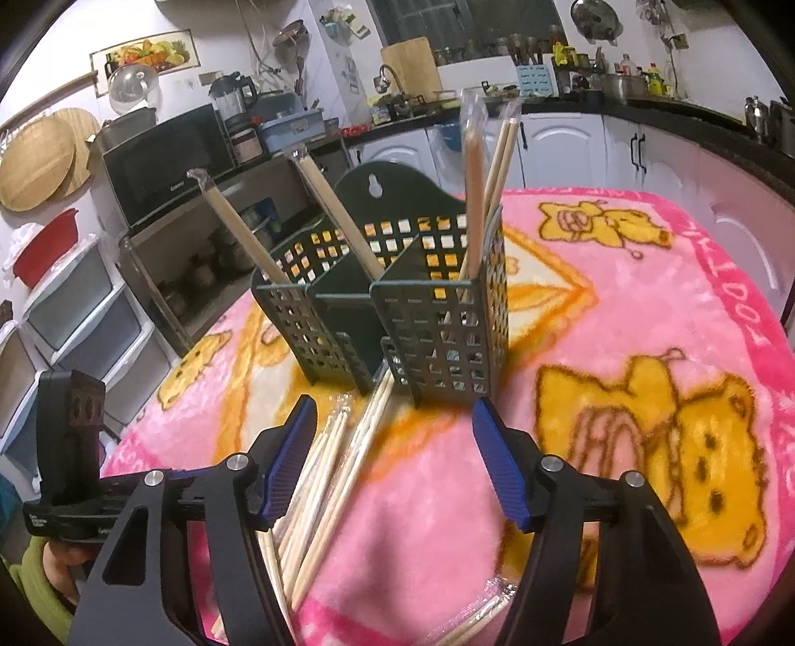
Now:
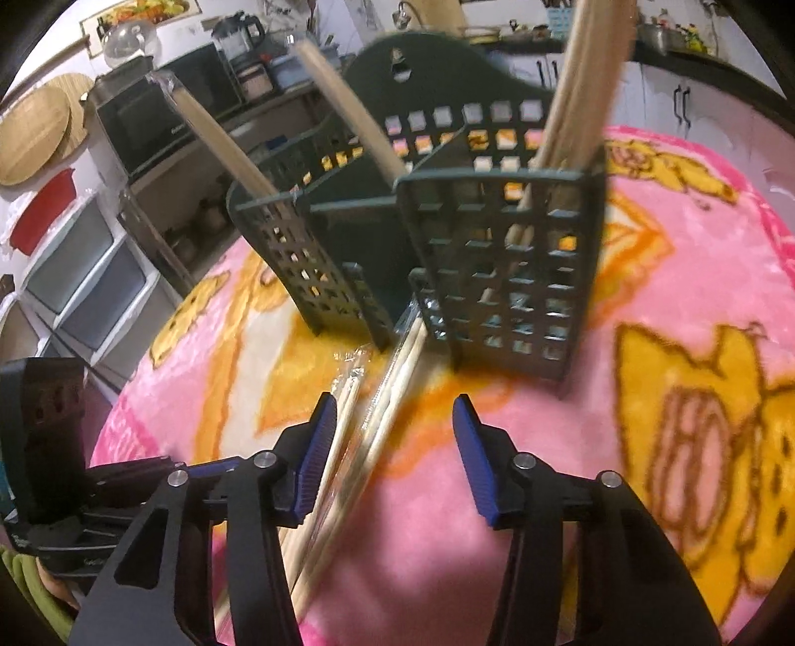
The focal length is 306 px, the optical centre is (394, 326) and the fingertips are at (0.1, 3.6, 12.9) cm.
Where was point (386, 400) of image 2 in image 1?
[367, 428]
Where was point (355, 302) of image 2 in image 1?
[343, 359]
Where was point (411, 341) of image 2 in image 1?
[383, 386]
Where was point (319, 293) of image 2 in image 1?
[316, 352]
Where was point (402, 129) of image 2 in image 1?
[376, 233]
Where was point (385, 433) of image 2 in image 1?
[366, 451]
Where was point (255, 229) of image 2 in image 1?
[270, 304]
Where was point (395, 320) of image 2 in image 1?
[373, 372]
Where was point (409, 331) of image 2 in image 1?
[382, 379]
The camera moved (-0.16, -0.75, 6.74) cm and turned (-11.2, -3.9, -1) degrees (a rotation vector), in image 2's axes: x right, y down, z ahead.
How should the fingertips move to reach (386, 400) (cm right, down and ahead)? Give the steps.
Match in image 1: (367, 428)
Lens distortion: too large to triangulate
Depth by eye ≈ 14.0 cm
Right of the camera = (x - centre x) × depth / focal length = (386 - 394) × 14.0 / 306 = -0.4 cm
Down from the camera = (y - centre y) × depth / focal length = (400 - 326) × 14.0 / 306 = 3.4 cm
Offset = (right, down, depth) - fingertips = (-0.4, 3.4, 14.0) - (0.1, 3.6, 12.9) = (-0.5, -0.2, 1.1) cm
Between the fingers? maybe
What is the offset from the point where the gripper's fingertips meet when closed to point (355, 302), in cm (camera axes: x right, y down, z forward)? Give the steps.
Match in image 1: (343, 359)
Lens distortion: small
Without the rotation = (343, 359) rotated by (11.2, 3.9, 1) degrees = (364, 298)
Disparity in x = 364 - 355 = 9 px, too small to triangulate
Depth by eye ≈ 16.3 cm
Right of the camera = (x - centre x) × depth / focal length = (355 - 394) × 16.3 / 306 = -2.1 cm
Down from the camera = (y - centre y) × depth / focal length = (302 - 326) × 16.3 / 306 = -1.3 cm
Offset = (right, down, depth) - fingertips = (-2.1, -1.3, 16.3) - (0.1, 3.6, 12.9) = (-2.2, -4.9, 3.4) cm
Between the fingers? no
